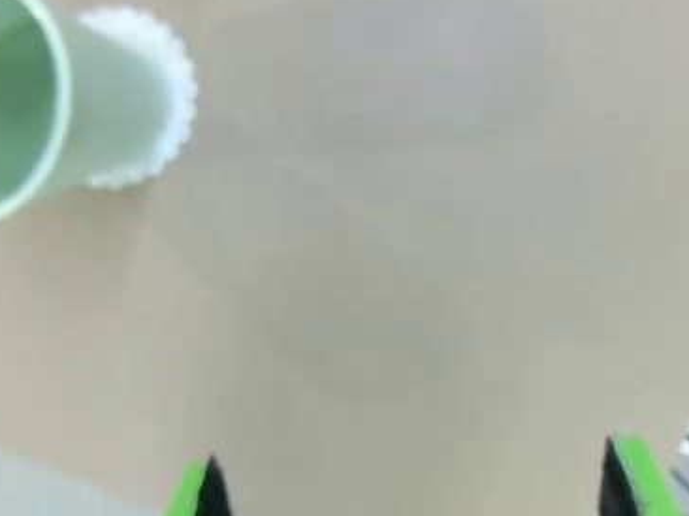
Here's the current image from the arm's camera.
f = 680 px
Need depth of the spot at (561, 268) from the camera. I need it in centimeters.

It's about 37.0 cm away.

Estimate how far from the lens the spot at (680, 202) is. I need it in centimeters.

36.1 cm, roughly.

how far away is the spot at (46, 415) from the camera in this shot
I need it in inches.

15.5 in, roughly.

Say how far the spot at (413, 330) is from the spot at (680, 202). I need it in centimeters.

Approximately 17.1 cm.

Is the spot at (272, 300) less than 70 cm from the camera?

yes

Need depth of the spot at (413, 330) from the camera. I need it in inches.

Depth: 14.9 in.

